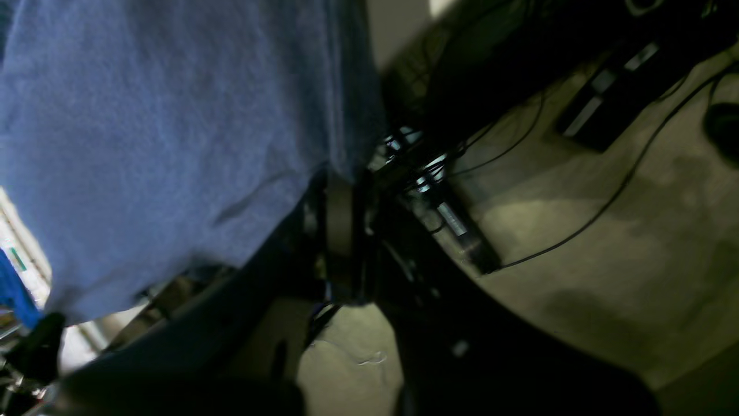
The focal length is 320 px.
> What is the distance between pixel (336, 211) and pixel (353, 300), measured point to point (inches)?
1.1
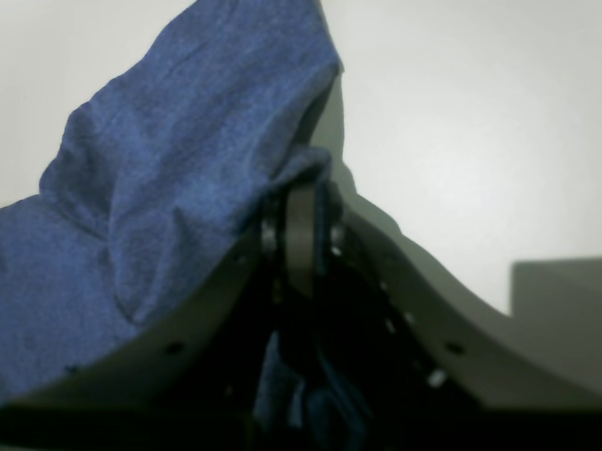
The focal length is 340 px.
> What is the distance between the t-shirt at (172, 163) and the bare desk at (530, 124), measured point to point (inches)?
5.1
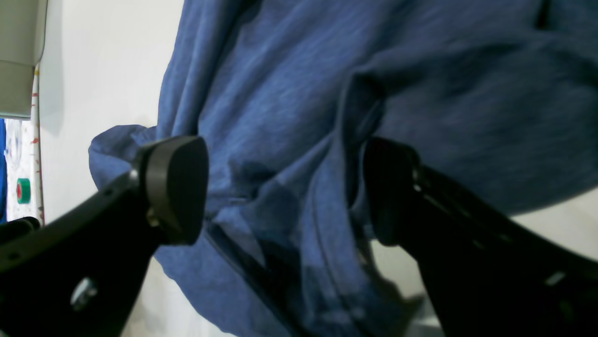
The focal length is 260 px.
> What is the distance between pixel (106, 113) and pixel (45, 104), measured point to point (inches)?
7.8
